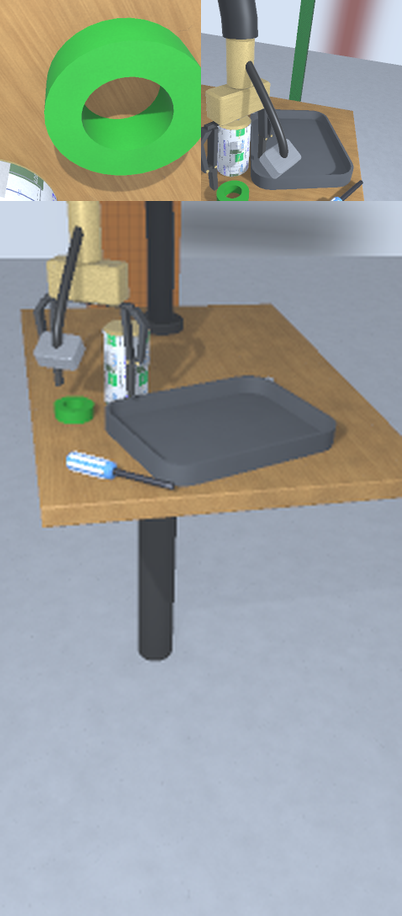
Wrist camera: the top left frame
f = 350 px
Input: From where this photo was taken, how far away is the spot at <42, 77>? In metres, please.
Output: 0.135 m
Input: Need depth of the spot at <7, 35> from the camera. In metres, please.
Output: 0.124 m
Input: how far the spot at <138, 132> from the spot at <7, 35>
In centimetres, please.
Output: 6.3 cm
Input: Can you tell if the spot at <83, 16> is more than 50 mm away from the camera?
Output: Yep
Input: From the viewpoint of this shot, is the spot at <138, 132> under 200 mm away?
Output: Yep
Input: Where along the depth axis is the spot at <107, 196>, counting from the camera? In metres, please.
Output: 0.177 m
